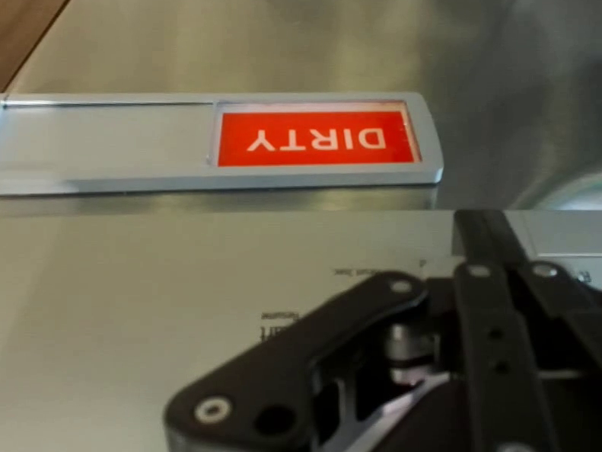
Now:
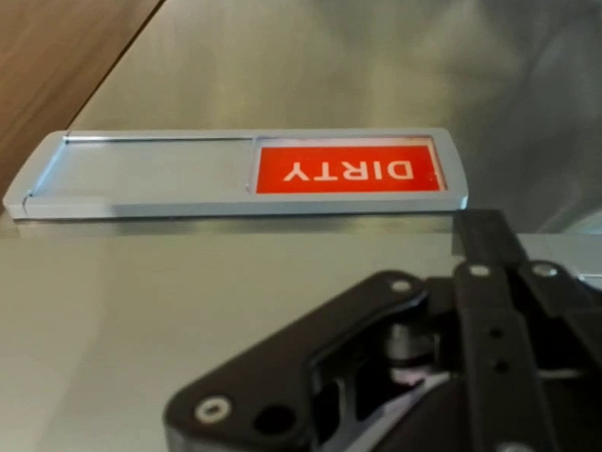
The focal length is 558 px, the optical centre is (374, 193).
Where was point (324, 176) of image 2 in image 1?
[291, 146]
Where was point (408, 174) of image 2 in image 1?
[380, 144]
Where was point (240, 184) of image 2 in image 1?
[200, 155]
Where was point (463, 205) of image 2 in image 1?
[438, 177]
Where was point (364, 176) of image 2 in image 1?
[333, 146]
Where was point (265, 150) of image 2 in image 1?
[226, 116]
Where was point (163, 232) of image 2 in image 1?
[116, 208]
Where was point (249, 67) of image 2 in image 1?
[208, 19]
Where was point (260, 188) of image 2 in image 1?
[222, 160]
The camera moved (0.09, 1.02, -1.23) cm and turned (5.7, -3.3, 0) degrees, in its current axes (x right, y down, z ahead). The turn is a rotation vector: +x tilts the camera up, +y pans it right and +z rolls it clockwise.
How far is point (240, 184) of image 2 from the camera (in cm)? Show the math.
Same point in image 1: (200, 155)
Lens distortion: small
With the camera's turn undone = (200, 155) rotated by (-5.7, 3.3, 0) degrees = (235, 211)
Shift in y = 211 - 184 = 27 px
Pixels from centre = 211 - 193 = 18 px
Depth = (focal length * move down - pixels from centre * move ahead) / shift = (558 * 1.02 - 18 * (-1.23)) / 27 = (569.16 - (-22.14)) / 27 = 591.3 / 27 = 21.9 cm
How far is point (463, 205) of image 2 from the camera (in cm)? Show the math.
Same point in image 1: (438, 177)
Lens distortion: small
With the camera's turn undone = (438, 177) rotated by (-5.7, 3.3, 0) degrees = (471, 233)
Shift in y = 233 - 205 = 28 px
Pixels from centre = 233 - 193 = 40 px
Depth = (focal length * move down - pixels from centre * move ahead) / shift = (558 * 1.02 - 40 * (-1.23)) / 28 = (569.16 - (-49.2)) / 28 = 618.36 / 28 = 22.1 cm
